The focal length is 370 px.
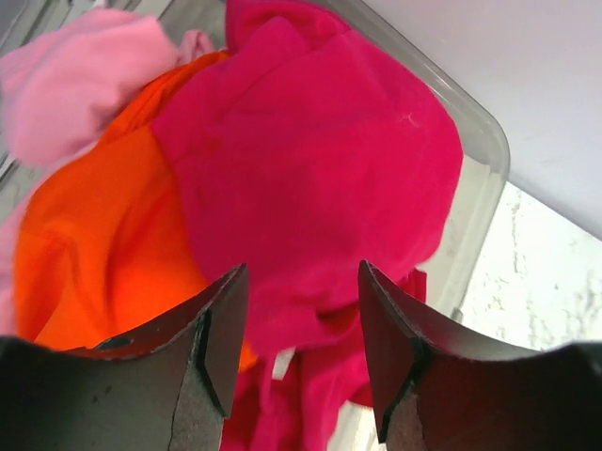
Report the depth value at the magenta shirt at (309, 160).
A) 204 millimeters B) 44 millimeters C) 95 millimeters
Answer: A)
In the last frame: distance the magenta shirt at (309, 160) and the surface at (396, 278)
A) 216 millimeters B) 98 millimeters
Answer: B)
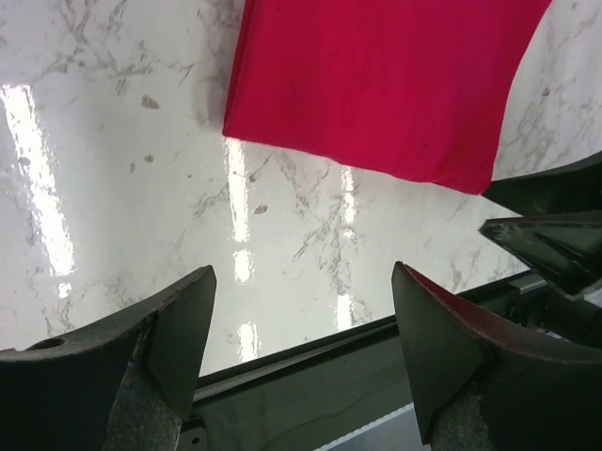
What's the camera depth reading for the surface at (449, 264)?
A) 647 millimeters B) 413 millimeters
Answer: B)
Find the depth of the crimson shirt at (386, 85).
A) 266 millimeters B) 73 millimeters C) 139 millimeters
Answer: A)
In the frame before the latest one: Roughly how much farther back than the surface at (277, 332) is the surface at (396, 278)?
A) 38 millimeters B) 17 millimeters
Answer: A)
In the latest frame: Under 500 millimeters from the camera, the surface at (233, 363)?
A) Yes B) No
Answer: A)
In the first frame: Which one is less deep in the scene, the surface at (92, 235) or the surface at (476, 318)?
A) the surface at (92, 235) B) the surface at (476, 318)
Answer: A)
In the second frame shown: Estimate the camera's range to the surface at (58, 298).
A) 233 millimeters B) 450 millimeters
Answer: A)
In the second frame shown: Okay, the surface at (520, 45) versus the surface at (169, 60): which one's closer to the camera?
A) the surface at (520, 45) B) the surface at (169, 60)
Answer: B)
